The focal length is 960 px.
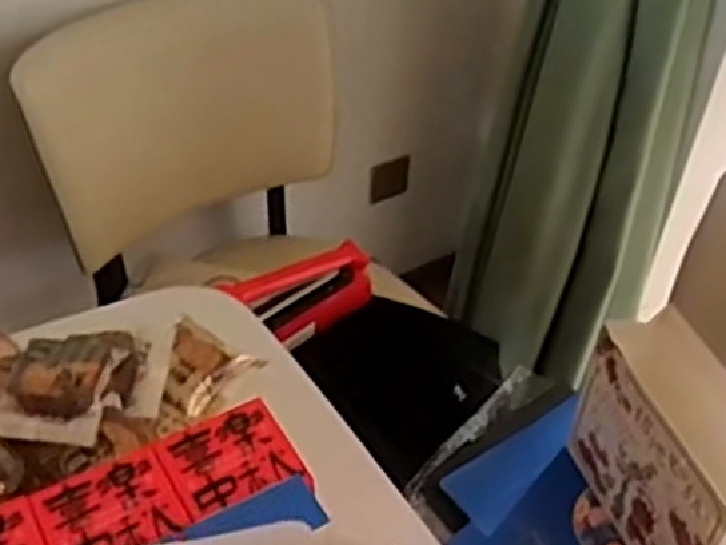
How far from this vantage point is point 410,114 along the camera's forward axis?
182.7cm

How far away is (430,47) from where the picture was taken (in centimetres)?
178.9

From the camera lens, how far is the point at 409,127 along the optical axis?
1.835m

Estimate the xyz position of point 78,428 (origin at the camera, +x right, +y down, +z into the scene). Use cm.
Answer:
(-23.1, 12.6, 79.6)

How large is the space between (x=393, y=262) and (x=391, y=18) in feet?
1.514

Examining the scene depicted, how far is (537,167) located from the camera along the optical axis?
151.8cm

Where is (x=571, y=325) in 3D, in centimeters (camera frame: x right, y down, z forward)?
(35.3, 8.9, 160.0)

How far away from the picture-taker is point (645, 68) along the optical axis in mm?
1352

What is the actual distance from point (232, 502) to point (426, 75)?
1.282 metres

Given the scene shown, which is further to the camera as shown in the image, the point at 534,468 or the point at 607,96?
the point at 607,96

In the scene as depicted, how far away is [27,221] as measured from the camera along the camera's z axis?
1.527 m

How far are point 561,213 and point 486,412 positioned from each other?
1.285ft

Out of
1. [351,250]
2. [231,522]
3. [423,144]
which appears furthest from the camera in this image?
[423,144]

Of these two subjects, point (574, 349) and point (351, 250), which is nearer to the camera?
point (351, 250)

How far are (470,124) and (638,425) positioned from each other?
0.947 m

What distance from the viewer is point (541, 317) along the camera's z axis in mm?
1622

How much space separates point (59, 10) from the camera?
5.106 feet

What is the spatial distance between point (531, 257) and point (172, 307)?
782 mm

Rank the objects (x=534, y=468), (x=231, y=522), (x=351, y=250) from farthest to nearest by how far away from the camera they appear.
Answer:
(x=351, y=250), (x=534, y=468), (x=231, y=522)

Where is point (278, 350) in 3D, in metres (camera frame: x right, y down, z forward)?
(-0.082, 0.076, 0.946)

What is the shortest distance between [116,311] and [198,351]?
0.382 feet

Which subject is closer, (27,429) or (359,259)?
(27,429)

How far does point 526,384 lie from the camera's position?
4.336 feet
